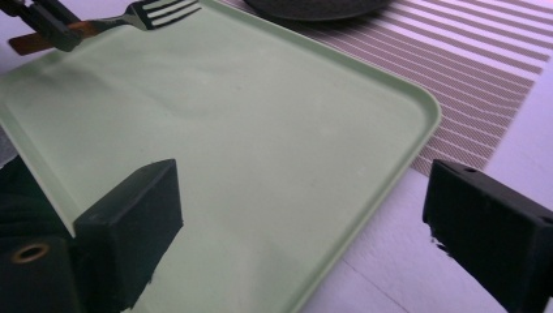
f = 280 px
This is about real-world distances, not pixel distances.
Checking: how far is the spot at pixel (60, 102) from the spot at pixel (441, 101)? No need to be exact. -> 37 centimetres
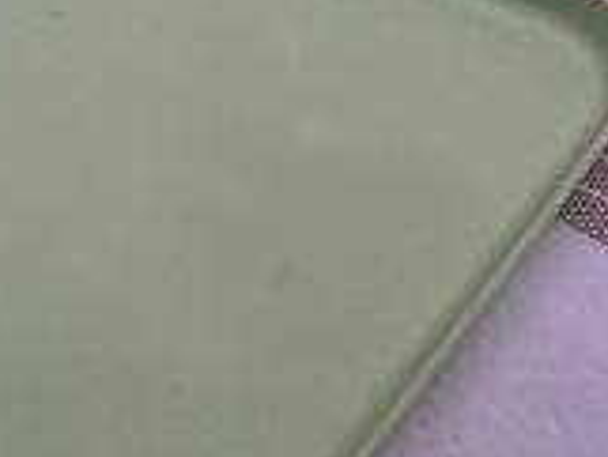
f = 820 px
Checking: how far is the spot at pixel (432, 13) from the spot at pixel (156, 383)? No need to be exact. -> 15 centimetres
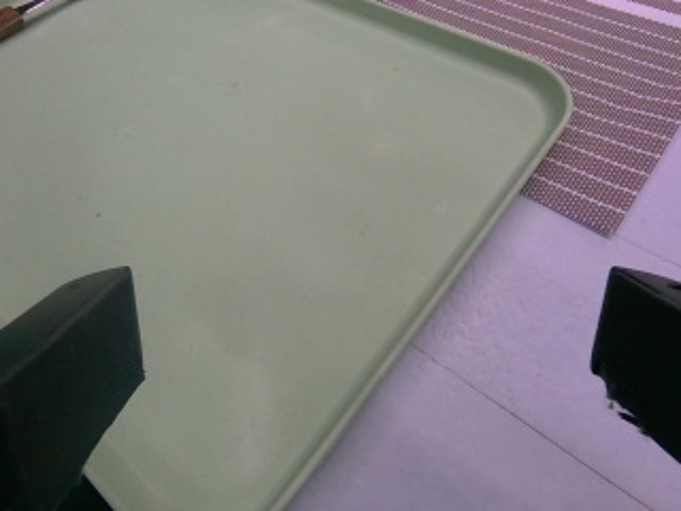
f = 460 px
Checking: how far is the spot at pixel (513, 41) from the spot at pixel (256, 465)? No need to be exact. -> 26 centimetres
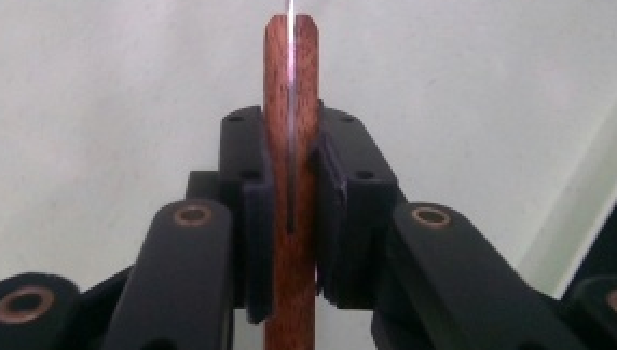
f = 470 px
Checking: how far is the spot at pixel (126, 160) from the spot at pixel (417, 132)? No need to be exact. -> 9 centimetres
